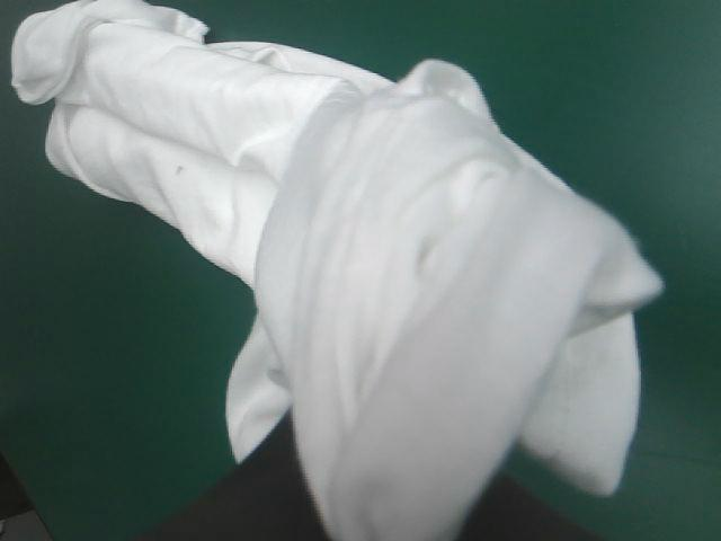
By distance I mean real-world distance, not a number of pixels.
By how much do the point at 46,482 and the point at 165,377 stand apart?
0.616ft

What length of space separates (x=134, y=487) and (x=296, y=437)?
1.144 ft

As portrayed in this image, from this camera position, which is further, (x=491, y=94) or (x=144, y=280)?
(x=144, y=280)

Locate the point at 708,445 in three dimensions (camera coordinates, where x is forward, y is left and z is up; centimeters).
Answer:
(17.9, -11.2, -6.4)

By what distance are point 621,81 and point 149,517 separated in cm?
36.7

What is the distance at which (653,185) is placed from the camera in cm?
19.0

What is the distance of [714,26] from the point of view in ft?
0.591

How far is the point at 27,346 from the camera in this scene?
466 mm

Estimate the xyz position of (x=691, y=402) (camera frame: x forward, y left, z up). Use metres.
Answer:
(0.183, -0.108, -0.052)

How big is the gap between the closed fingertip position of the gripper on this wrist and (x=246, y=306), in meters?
0.200

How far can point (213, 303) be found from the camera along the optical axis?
32.8cm

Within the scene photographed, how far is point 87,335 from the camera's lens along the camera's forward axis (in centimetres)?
41.2

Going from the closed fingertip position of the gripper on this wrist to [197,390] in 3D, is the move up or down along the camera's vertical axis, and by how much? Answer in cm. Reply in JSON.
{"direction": "down", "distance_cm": 5.6}

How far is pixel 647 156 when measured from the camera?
7.56 inches

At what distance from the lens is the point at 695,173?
7.22 inches

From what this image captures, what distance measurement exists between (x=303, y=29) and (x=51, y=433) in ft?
1.215

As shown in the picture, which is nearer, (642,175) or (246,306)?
(642,175)

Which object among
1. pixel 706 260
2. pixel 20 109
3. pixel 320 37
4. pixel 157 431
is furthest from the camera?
pixel 20 109

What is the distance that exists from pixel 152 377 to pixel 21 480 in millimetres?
216

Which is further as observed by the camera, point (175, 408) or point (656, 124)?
point (175, 408)

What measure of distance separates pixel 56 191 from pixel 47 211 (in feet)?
0.071

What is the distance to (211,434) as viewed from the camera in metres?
0.328

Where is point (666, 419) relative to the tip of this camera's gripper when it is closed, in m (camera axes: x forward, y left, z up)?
(0.065, -0.101, -0.026)

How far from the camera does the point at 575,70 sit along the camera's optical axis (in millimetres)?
206

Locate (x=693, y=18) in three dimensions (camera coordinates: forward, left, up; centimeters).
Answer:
(18.4, -11.0, 7.4)

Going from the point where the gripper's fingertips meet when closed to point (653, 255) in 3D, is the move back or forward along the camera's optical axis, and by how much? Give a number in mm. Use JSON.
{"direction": "forward", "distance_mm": 67}

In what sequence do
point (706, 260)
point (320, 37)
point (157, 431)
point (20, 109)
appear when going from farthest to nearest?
point (20, 109), point (157, 431), point (320, 37), point (706, 260)
